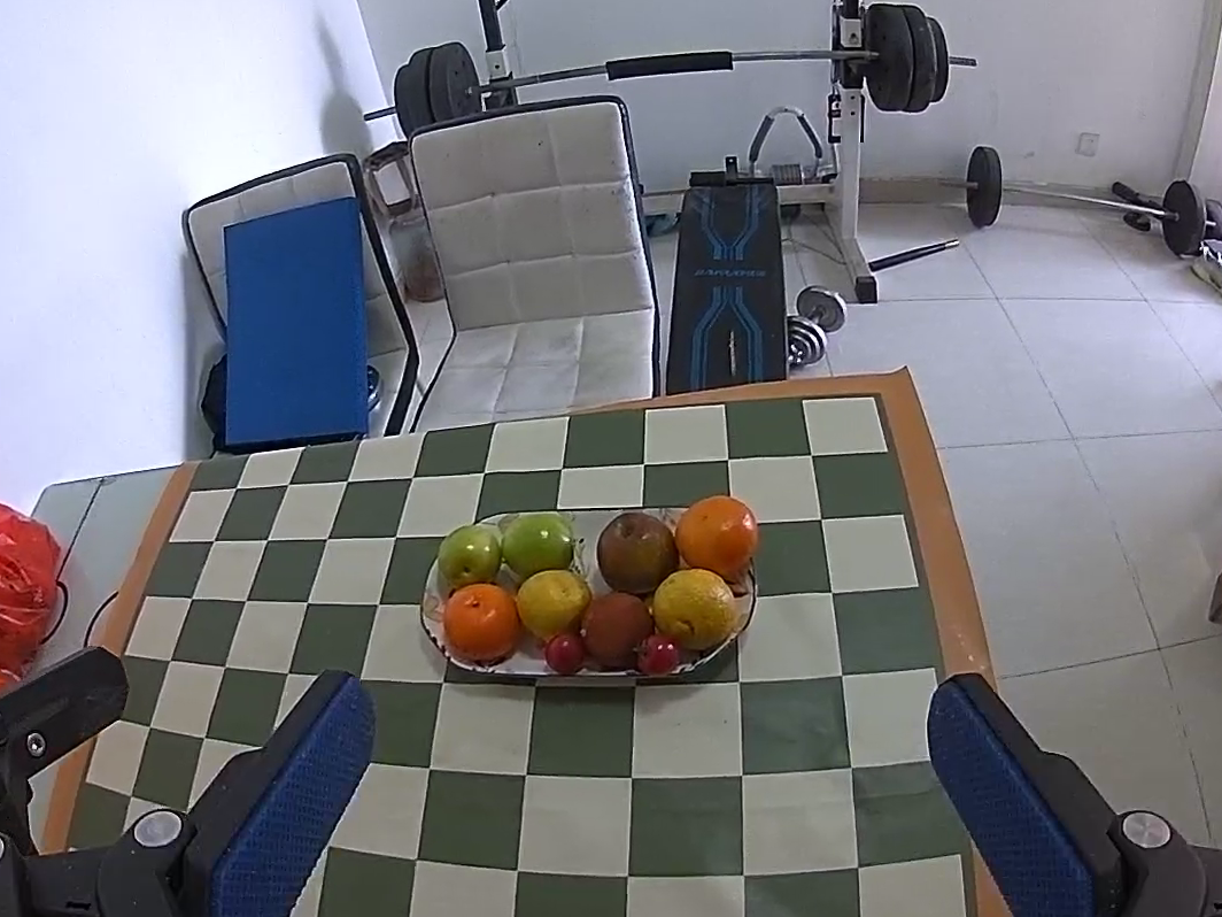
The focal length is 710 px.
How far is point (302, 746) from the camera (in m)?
0.089
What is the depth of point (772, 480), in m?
0.653
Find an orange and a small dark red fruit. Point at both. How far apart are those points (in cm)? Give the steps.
Orange: at (713, 531), depth ≈ 53.9 cm
Small dark red fruit: at (567, 650), depth ≈ 51.4 cm
Difference in the image plane ≈ 14.1 cm
Depth difference = 53.9 - 51.4 = 2.5 cm
Straight-line distance = sqrt(difference in the image plane^2 + depth difference^2) = sqrt(14.1^2 + 2.5^2) = 14.3 cm
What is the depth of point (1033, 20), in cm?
175.1
